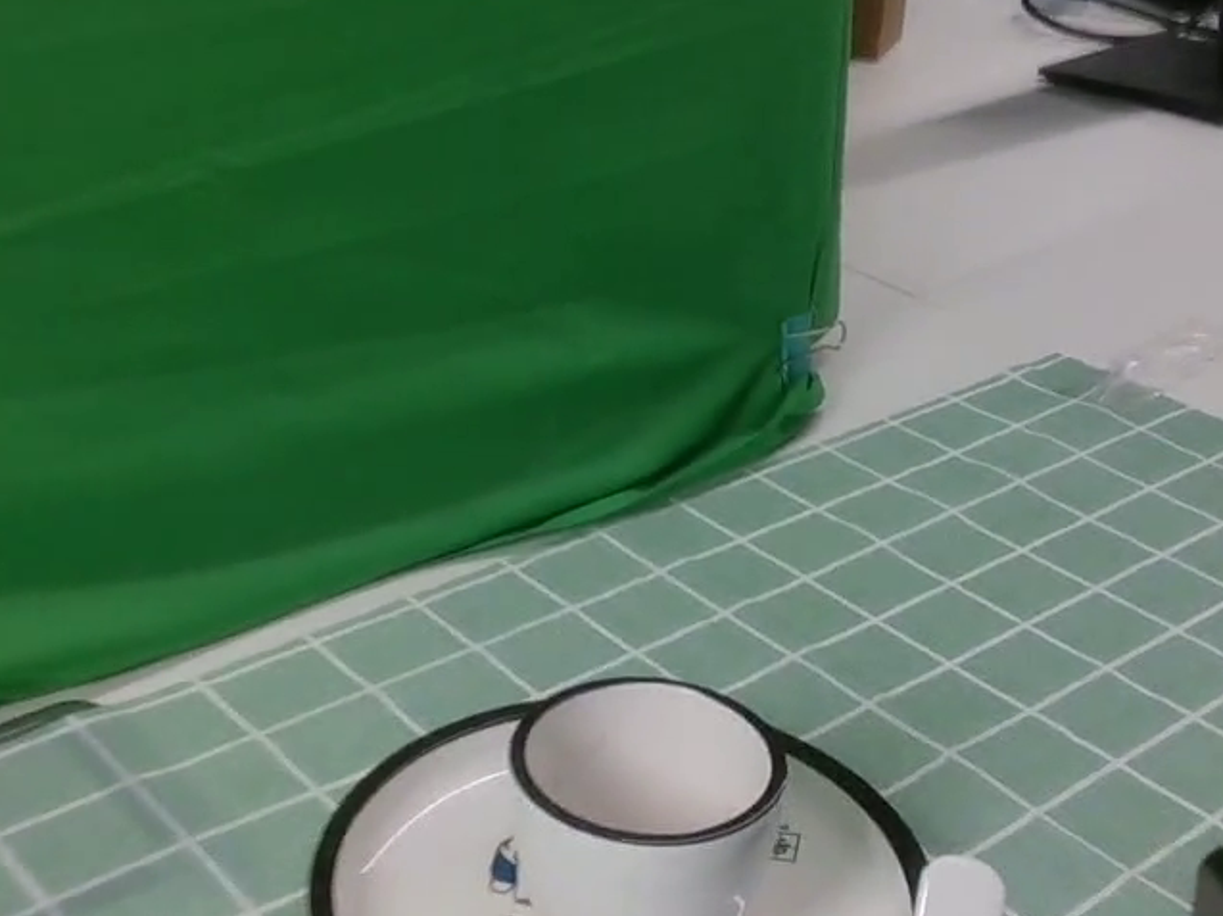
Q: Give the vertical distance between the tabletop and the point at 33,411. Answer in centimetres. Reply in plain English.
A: Relative to the tabletop, the height of the point at 33,411 is 11.0 cm.
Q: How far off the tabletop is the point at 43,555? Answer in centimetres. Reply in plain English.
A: Relative to the tabletop, the height of the point at 43,555 is 5.5 cm.
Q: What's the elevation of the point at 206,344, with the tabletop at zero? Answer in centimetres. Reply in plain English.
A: Relative to the tabletop, the height of the point at 206,344 is 11.8 cm.
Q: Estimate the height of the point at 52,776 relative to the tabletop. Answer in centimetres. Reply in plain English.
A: The point at 52,776 is 0.0 cm above the tabletop.
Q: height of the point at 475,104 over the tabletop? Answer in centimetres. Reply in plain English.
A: Measured up from the tabletop, the point at 475,104 is at 18.8 cm.
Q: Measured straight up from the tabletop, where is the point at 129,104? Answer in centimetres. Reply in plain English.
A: Relative to the tabletop, the height of the point at 129,104 is 20.8 cm.
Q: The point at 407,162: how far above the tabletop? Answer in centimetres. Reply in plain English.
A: The point at 407,162 is 17.1 cm above the tabletop.
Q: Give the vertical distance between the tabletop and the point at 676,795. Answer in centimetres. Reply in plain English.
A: Relative to the tabletop, the height of the point at 676,795 is 6.2 cm.
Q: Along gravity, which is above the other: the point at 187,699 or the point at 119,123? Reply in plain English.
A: The one that's higher is the point at 119,123.
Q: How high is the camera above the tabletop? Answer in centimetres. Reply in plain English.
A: The lens's height over the tabletop is 38.5 cm.
